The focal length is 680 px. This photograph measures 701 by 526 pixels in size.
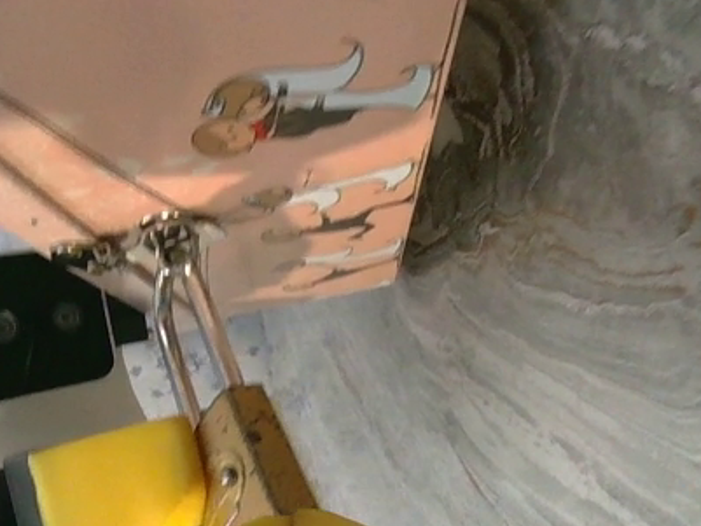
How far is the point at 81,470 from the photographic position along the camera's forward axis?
11.9cm

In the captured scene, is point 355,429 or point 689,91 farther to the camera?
point 355,429

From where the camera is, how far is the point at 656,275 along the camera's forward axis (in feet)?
0.42

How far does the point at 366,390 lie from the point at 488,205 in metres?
0.18

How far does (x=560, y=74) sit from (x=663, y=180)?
0.04 meters

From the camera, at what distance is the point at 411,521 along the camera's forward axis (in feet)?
0.98

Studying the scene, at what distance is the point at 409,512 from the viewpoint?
0.30 m

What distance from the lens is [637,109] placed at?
126 mm

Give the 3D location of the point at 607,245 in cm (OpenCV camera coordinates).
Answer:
(5.0, -0.3, 13.9)

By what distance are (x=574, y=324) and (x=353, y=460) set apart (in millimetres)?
264

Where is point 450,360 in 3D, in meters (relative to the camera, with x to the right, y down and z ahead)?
(0.032, 0.032, 0.227)

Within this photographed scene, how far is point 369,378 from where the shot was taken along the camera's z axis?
33.0 cm

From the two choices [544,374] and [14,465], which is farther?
[544,374]

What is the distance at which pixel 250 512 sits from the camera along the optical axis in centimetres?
11.2

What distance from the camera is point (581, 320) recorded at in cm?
15.2

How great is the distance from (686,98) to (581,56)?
2.9 cm

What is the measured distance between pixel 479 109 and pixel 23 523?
0.15 metres

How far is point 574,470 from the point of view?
0.16 m

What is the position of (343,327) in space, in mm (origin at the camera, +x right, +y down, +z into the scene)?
(-4, 35, 368)

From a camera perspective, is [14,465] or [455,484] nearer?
[14,465]

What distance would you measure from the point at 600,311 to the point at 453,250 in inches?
2.85

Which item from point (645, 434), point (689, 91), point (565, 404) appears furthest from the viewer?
point (565, 404)

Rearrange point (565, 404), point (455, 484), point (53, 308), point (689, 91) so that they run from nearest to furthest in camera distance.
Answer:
point (689, 91) < point (565, 404) < point (53, 308) < point (455, 484)
